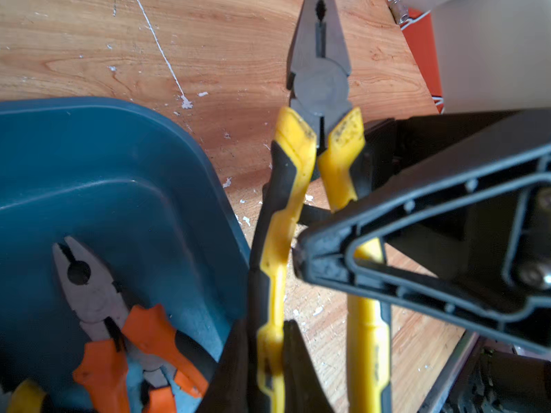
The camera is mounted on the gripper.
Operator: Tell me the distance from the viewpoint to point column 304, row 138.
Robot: 0.073 metres, roughly.
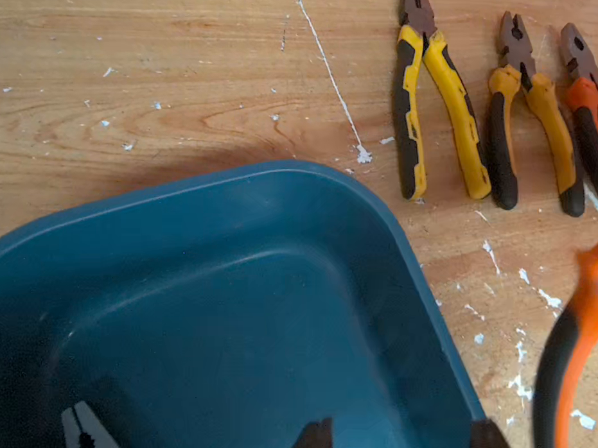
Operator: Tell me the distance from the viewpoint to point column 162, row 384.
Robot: 0.211 metres, roughly.
